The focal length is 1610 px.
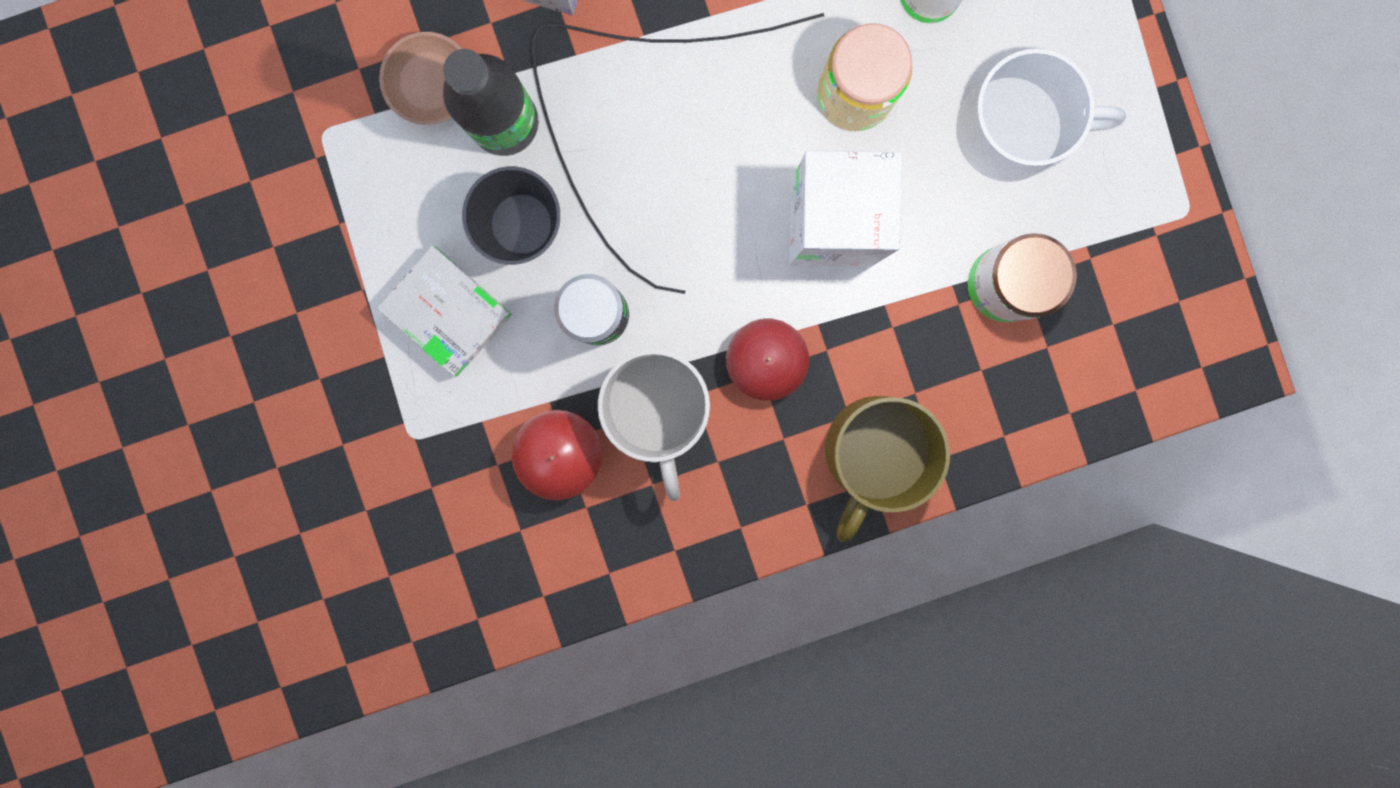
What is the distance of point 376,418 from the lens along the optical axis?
1.38 m

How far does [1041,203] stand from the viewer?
1.37 metres

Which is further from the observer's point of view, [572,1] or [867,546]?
[867,546]

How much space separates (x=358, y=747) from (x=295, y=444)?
2.650 feet

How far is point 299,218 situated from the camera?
1373 millimetres

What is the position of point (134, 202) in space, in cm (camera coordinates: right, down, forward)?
(-48.3, -16.4, 137.2)

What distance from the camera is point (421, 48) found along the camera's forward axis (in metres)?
1.36

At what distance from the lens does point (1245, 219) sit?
6.748ft

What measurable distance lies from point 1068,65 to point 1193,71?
873 millimetres

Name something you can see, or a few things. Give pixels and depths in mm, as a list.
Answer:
- can (591, 310): 1240 mm
- bottle (489, 102): 1198 mm

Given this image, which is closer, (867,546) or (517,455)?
(517,455)

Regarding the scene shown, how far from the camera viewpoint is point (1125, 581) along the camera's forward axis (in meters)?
1.78

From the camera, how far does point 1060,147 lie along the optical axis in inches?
52.88

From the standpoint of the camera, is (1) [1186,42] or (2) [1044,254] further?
(1) [1186,42]

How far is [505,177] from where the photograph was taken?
51.73 inches

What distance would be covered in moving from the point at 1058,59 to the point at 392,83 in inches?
21.71

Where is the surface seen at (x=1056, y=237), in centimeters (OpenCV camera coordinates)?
(30.5, -13.4, 137.3)

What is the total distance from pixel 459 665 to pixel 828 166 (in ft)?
1.76
